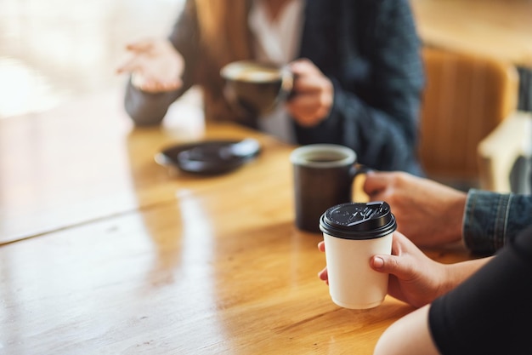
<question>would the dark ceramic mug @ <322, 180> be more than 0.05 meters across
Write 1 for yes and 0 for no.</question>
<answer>1</answer>
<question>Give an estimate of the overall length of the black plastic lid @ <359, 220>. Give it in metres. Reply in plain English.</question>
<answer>It's 0.08 meters long.</answer>
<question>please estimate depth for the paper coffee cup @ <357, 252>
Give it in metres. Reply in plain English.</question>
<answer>Close to 1.08 meters.</answer>
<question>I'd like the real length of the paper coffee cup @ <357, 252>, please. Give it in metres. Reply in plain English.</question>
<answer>I'd put the paper coffee cup @ <357, 252> at 0.11 meters.</answer>
